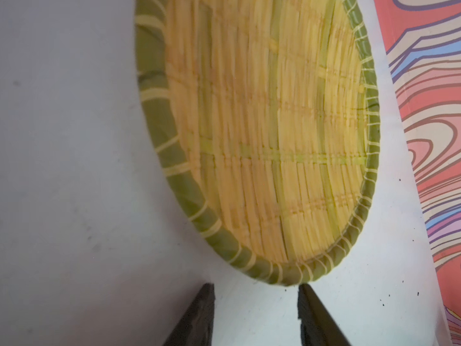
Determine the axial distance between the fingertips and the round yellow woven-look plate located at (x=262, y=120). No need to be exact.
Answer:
2 inches.
